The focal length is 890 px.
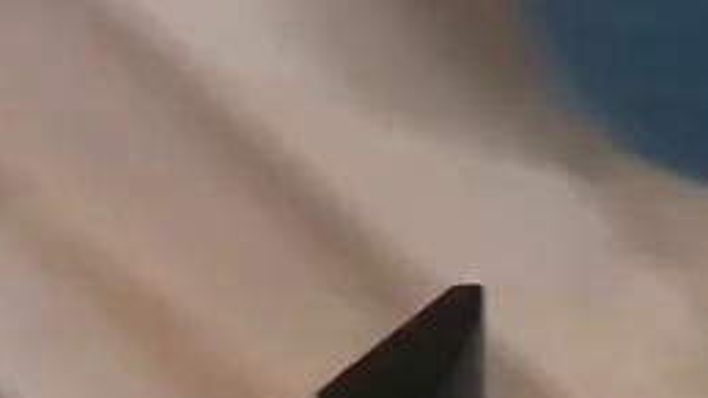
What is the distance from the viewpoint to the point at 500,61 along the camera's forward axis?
0.565 ft

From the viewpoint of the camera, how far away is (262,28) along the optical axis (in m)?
0.177

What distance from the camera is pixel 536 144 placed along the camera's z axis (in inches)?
6.99

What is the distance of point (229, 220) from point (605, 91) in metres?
0.086

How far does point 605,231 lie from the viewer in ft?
0.599

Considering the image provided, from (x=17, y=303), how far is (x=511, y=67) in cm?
11.7

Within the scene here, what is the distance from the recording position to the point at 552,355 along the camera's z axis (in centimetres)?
19.6

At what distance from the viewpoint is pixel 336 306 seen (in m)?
0.199

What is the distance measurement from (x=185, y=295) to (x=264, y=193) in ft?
0.099

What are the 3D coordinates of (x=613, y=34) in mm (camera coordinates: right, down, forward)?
(42, -27, 140)

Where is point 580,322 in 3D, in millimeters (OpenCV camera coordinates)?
(50, 27, 192)

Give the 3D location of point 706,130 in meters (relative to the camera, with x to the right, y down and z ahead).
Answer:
(0.059, -0.011, 0.142)

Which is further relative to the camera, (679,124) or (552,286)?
(552,286)

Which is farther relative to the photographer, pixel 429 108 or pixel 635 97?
pixel 429 108

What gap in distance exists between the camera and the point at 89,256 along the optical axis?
202 millimetres

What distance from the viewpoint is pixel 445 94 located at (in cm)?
17.6

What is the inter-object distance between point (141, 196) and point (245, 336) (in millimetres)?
37

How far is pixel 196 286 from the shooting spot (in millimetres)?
201

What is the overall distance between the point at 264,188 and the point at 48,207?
0.146 feet

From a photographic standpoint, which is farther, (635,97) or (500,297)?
(500,297)

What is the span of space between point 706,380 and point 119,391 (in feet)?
0.432
